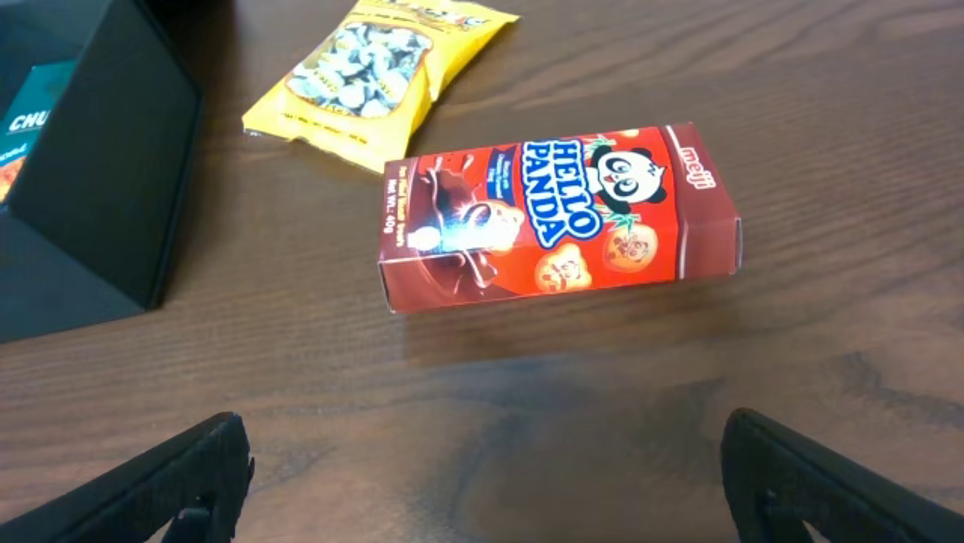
For the Hello Panda box at (591, 211) to reach the yellow packet at (350, 103), which depth direction relative to the camera is needed: farther or closer? Farther
Along the horizontal axis of the image, is the Hello Panda box at (591, 211) left or right of the yellow packet at (350, 103)? Right
In the image, is the Hello Panda box at (591, 211) down or up with respect to the yellow packet at (350, 103)? Down
